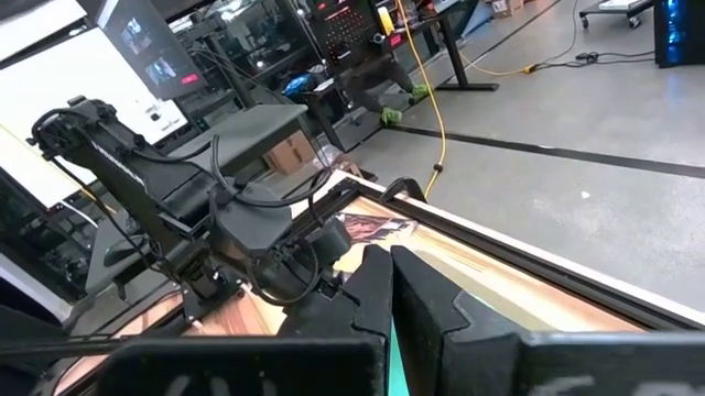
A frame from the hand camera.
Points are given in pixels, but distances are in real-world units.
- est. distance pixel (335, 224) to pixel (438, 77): 4.02 meters
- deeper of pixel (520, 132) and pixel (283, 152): pixel (283, 152)
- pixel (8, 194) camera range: 2.72 meters
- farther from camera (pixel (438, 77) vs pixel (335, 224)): pixel (438, 77)
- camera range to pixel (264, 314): 0.62 meters
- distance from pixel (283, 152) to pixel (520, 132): 2.10 meters
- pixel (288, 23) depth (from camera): 3.59 meters
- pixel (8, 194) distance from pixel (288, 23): 2.78 meters
